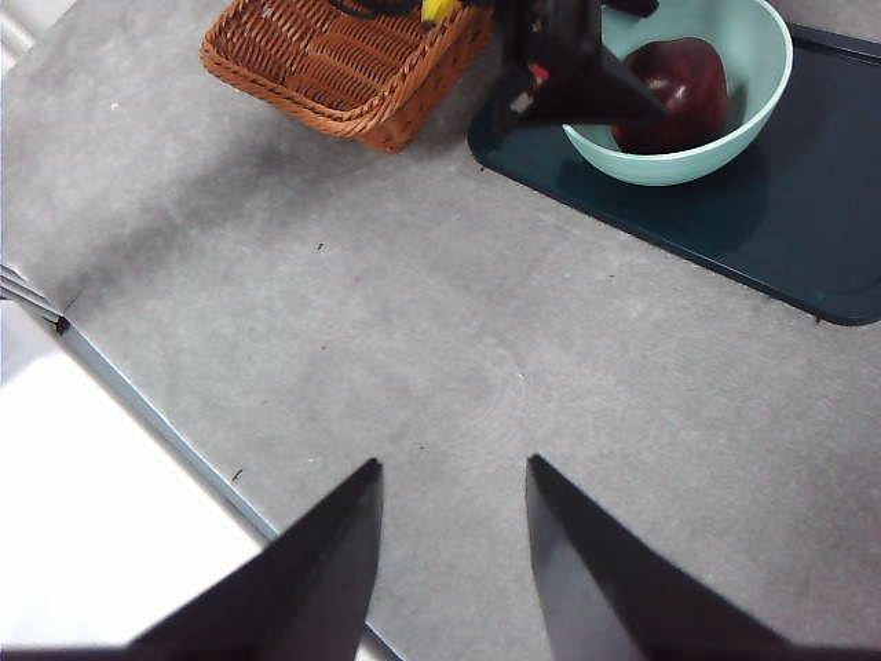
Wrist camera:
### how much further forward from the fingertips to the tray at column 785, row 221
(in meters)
0.222

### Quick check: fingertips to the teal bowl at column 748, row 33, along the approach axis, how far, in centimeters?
26.3

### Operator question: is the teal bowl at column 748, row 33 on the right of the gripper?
Yes.

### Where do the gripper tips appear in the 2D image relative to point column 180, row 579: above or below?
Above.

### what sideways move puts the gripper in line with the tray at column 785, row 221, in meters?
right 0.175

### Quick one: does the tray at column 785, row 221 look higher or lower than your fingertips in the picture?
Higher.

